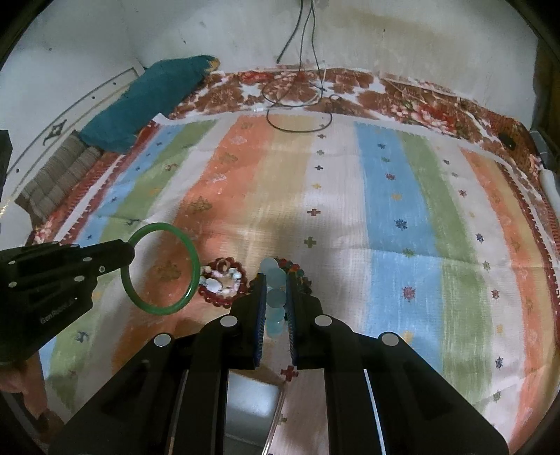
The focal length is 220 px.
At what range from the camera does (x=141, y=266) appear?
0.29 metres

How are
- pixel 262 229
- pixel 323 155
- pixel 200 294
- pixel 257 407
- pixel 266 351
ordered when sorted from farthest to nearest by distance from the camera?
1. pixel 323 155
2. pixel 262 229
3. pixel 200 294
4. pixel 266 351
5. pixel 257 407

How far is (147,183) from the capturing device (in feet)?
1.37

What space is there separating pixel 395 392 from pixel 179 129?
0.72 meters

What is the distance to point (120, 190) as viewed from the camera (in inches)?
16.53

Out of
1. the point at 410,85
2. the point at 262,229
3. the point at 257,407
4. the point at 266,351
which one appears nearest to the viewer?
the point at 257,407

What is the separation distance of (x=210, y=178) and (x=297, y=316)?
371 mm

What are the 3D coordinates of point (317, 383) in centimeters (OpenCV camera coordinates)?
(4.2, 16.8, 18.8)

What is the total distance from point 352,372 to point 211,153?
0.49m

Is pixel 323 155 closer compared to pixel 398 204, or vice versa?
pixel 398 204

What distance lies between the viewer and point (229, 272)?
0.921ft

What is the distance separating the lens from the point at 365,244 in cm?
28.4

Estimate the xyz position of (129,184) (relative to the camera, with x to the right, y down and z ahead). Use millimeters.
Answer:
(-367, -110, 429)

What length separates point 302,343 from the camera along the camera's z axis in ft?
0.23

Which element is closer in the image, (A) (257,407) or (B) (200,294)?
(A) (257,407)

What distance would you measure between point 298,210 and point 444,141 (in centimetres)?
52.3

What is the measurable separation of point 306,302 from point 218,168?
15.16 inches

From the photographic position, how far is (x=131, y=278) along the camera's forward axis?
27.5cm

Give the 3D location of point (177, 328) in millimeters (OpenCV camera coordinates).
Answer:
(-130, 126, 233)

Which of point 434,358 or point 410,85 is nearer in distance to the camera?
point 434,358

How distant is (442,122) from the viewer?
1.659 ft

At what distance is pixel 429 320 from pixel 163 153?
0.66m

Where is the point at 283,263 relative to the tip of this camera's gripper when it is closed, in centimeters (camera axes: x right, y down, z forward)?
(0.4, 0.8, 14.7)

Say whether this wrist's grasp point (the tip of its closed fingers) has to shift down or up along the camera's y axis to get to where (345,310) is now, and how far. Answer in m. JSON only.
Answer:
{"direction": "down", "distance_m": 0.060}

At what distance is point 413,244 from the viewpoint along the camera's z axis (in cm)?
27.8

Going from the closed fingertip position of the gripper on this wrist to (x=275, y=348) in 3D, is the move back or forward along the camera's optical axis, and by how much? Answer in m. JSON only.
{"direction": "forward", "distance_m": 0.090}

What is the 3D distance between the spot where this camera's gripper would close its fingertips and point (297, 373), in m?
0.14
